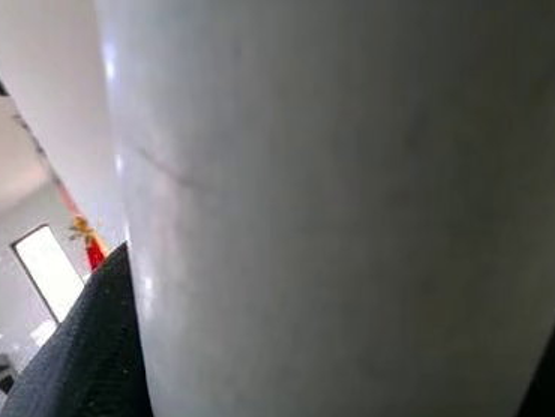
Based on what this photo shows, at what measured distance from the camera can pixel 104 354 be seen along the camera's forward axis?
64 millimetres

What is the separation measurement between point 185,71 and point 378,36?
0.62 inches

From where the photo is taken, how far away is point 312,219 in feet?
0.173

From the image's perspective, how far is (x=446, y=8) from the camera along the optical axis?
0.043m

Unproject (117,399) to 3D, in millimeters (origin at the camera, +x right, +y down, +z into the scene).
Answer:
(-16, 19, 62)

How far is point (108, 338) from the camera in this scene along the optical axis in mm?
66

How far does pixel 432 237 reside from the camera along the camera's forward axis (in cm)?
5.3

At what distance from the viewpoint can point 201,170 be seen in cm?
5.3

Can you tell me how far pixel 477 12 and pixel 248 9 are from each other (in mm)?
17

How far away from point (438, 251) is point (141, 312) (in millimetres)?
28

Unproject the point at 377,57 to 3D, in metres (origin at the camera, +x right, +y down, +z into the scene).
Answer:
(0.007, -0.011, 0.045)

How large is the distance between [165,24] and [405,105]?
0.066ft

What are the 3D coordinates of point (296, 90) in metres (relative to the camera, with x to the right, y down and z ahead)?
(0.001, -0.009, 0.047)

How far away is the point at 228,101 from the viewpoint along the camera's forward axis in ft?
0.161

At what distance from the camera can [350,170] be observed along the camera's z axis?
0.164 ft

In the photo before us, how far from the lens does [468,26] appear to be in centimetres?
4.4
